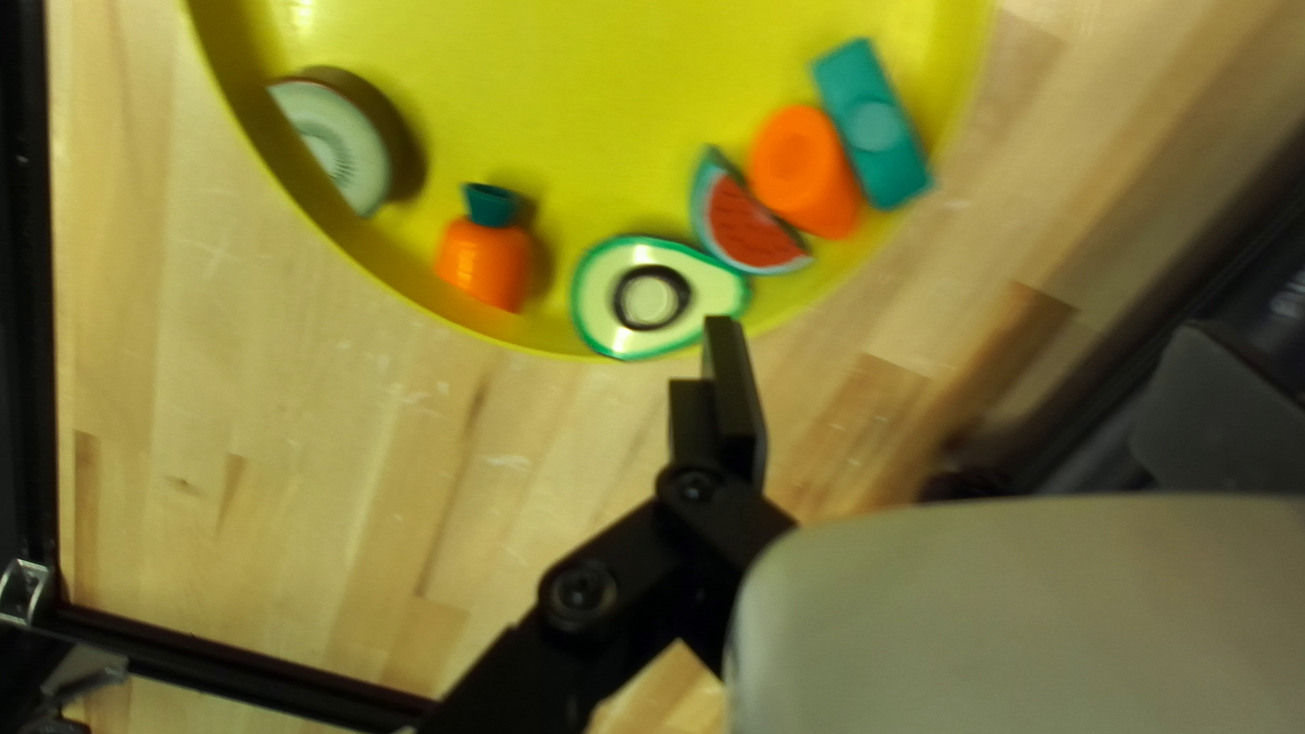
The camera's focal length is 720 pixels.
(1) gripper aperture needed for the small carrot located at (486, 259)? Tell me briefly.
Solution: Measured across, the small carrot located at (486, 259) comes to 1.3 in.
(2) How wide is the watermelon slice located at (745, 225) where the fingers would close on it? Tell me briefly.
Solution: The watermelon slice located at (745, 225) is roughly 1.0 in across.
(3) what length is the watermelon slice located at (745, 225)
Tell me briefly.
Solution: Taking its longest dimension, the watermelon slice located at (745, 225) measures about 1.9 in.
